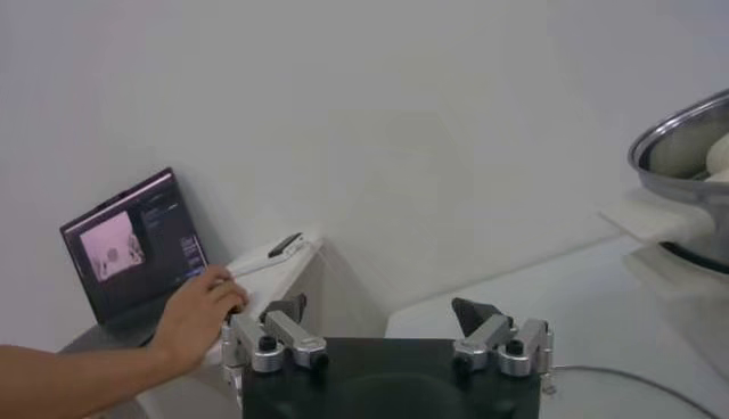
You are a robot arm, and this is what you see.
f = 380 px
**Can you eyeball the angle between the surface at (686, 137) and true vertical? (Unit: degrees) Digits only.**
6

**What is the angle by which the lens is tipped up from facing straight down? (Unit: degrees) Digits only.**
77

